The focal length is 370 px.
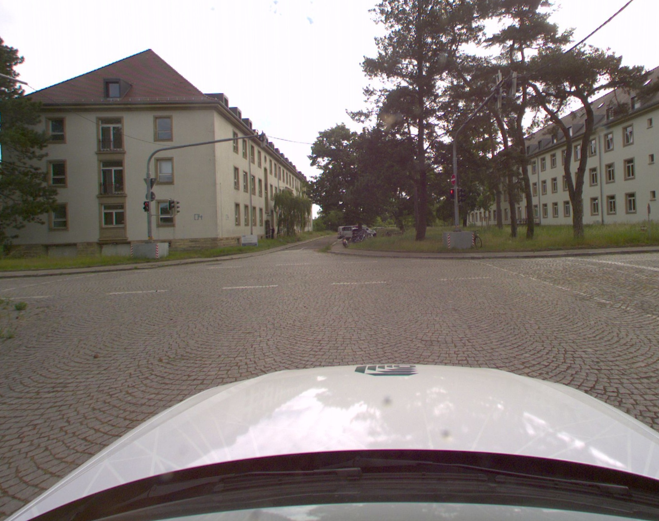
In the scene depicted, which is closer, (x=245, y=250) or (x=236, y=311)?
(x=236, y=311)

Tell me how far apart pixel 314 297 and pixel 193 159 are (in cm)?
2729

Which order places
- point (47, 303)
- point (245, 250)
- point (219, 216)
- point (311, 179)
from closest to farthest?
1. point (47, 303)
2. point (245, 250)
3. point (219, 216)
4. point (311, 179)

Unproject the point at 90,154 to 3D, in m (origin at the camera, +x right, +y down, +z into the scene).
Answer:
(-19.08, -8.65, 32.48)

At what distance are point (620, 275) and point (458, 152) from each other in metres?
16.7

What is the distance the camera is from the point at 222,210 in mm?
33144

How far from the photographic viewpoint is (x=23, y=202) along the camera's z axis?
1126 inches

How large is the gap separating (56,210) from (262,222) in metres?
20.9

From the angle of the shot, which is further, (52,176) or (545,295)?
(52,176)

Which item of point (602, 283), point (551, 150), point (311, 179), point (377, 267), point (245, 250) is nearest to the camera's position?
point (602, 283)

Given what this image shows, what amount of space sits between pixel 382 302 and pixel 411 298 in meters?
0.64

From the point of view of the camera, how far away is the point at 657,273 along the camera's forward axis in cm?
919

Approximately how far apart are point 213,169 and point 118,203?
315 inches

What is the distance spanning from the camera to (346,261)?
16919mm

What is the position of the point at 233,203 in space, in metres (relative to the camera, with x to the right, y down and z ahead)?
(-8.74, -5.40, 36.09)

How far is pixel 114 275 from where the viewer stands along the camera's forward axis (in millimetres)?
16201

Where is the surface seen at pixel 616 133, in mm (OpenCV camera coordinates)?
(31109, -13473, 35364)

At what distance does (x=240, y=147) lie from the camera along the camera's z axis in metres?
38.1

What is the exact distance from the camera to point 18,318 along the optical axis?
325 inches

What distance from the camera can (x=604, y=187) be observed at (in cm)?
3812

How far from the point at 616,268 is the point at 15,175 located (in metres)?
35.5

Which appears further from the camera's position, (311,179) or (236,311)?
(311,179)

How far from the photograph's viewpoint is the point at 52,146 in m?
32.6
